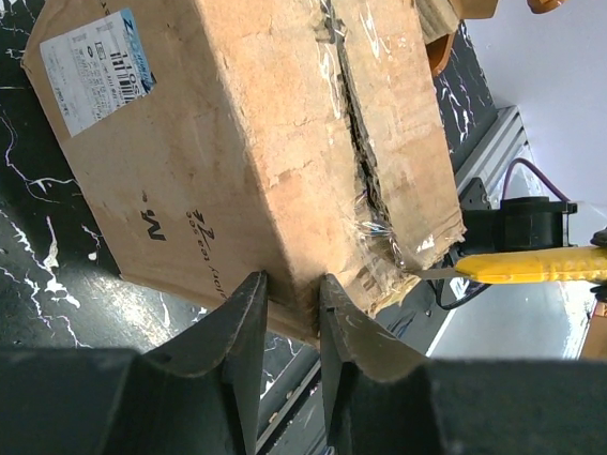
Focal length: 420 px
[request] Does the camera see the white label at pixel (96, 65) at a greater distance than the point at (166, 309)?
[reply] No
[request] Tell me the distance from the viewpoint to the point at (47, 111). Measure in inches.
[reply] I'd estimate 9.7 inches.
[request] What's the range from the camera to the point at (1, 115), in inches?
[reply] Close to 10.2 inches.
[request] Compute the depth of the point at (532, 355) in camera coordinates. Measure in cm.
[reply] That's 77.1 centimeters.
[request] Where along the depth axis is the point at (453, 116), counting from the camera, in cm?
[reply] Approximately 61.6 centimeters.
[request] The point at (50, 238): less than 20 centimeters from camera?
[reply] No
